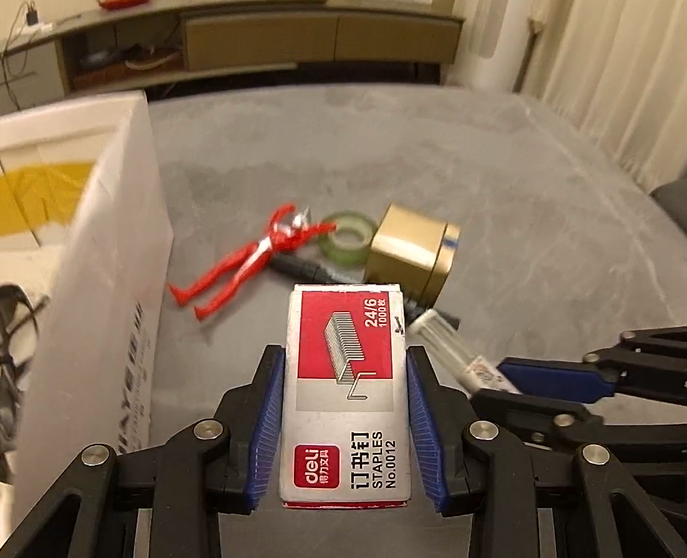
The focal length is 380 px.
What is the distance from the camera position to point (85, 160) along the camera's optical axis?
203 millimetres

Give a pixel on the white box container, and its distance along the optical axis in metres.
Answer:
(109, 243), 0.142 metres

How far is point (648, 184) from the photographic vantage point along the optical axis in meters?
1.256

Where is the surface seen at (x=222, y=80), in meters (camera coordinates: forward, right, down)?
(1.350, -0.489, -0.791)

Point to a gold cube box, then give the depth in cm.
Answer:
(412,249), 23.1 cm

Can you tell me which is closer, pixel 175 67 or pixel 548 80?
pixel 175 67

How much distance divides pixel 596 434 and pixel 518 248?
0.237 metres

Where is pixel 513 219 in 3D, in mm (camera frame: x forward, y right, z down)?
(341, 163, -56)

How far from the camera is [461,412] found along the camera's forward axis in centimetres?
8.9

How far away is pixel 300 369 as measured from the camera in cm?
11.3

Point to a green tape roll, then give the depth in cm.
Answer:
(349, 236), 29.6 cm

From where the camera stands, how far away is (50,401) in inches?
3.29

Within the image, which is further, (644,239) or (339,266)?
(644,239)

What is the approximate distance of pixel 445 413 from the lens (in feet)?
0.289

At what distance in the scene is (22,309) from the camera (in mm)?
198

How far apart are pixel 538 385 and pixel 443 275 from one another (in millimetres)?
91

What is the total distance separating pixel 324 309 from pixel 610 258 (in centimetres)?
34.5

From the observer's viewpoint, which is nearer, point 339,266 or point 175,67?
point 339,266

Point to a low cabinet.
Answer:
(221, 37)

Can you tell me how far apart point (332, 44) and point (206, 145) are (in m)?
1.187

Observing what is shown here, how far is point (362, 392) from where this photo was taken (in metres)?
0.109
